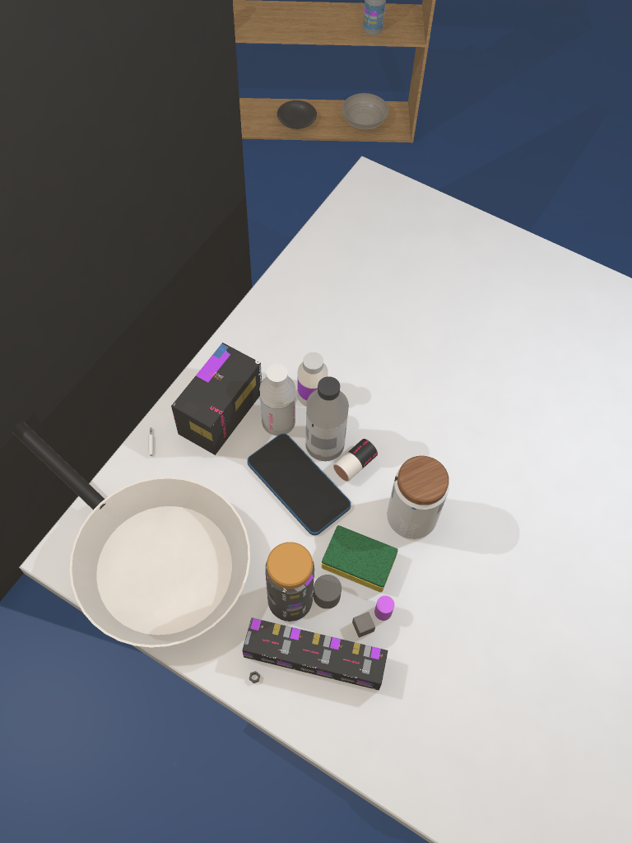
### If I'm looking through this camera, how far away is the spot at 78,580?
112.5 centimeters or so.

### Depth check: which is nearer the camera, the phone located at 299,484 or the spot at 427,168?
It looks like the phone located at 299,484 is nearer.

### Give me the depth of the spot at 127,559.
117.4 centimeters from the camera.

### Need to know how much deeper the spot at 29,486 is than the box located at 217,398.
Approximately 45.1 centimeters.

### How far are the sponge located at 359,558 and the phone located at 299,484 from each other?
~14.7 centimeters

